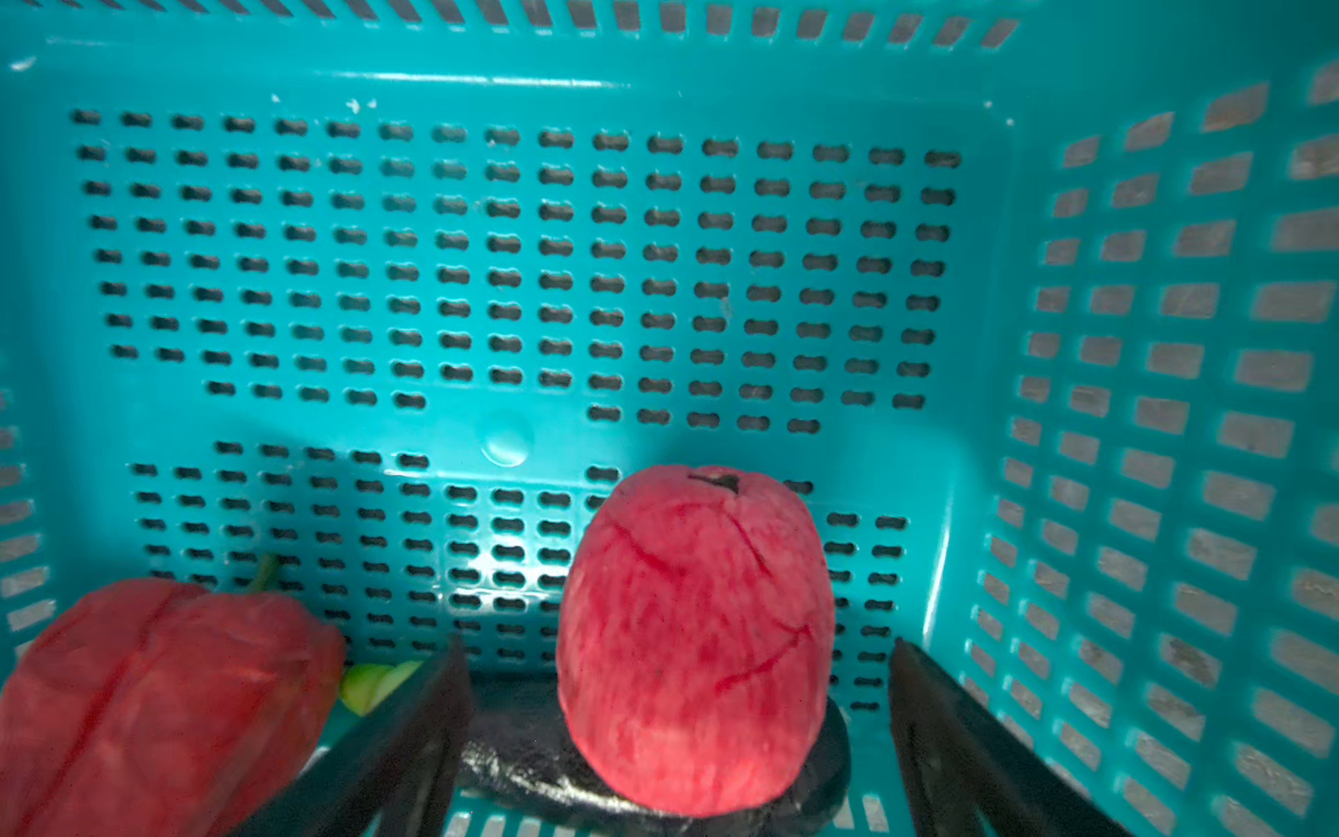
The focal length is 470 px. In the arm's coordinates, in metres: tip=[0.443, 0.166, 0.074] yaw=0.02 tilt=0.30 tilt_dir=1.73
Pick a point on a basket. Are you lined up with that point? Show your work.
Basket: pixel (425, 263)
Going straight down, the gripper lands at: (671, 671)
Offset right in the image: about -0.074 m
Offset up in the image: about 0.081 m
Image right, in the arm's axes = (cos(yaw), sin(yaw)) = (cos(0.02), sin(0.02)) = (1.000, 0.020)
Image up, in the arm's axes = (-sin(yaw), cos(yaw)) = (-0.020, 1.000)
Move = offset right * image right + offset up * image up = -0.074 * (1.000, 0.020) + 0.081 * (-0.020, 1.000) = (-0.076, 0.080) m
Target = tip + move = (0.443, 0.166) + (-0.076, 0.080) = (0.367, 0.246) m
Length of the move = sqrt((-0.076)^2 + 0.080^2) = 0.110 m
Lined up (within 0.02 m)? 0.110 >= 0.02, so no
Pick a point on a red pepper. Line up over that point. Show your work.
Red pepper: pixel (169, 695)
Going straight down, the gripper lands at: (671, 671)
Offset right in the image: about -0.117 m
Offset up in the image: about -0.015 m
Image right, in the arm's axes = (cos(yaw), sin(yaw)) = (cos(0.02), sin(0.02)) = (1.000, 0.020)
Image up, in the arm's axes = (-sin(yaw), cos(yaw)) = (-0.020, 1.000)
Move = offset right * image right + offset up * image up = -0.117 * (1.000, 0.020) + (-0.015) * (-0.020, 1.000) = (-0.117, -0.017) m
Target = tip + move = (0.443, 0.166) + (-0.117, -0.017) = (0.326, 0.149) m
Length of the move = sqrt((-0.117)^2 + (-0.017)^2) = 0.118 m
Lined up to begin with (within 0.02 m)? 0.118 >= 0.02, so no
